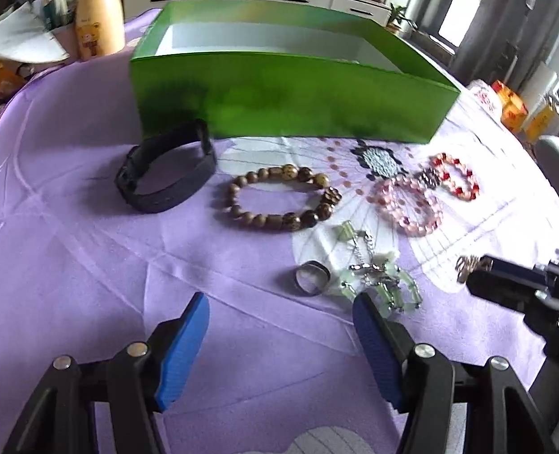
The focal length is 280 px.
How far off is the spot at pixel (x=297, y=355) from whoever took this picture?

12.9 cm

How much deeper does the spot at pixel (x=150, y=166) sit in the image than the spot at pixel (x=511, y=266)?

5.0 cm

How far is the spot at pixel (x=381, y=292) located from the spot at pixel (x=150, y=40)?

25.8 cm

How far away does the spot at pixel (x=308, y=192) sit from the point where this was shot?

18.8 cm

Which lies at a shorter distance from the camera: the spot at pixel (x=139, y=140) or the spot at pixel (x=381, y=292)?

the spot at pixel (x=381, y=292)

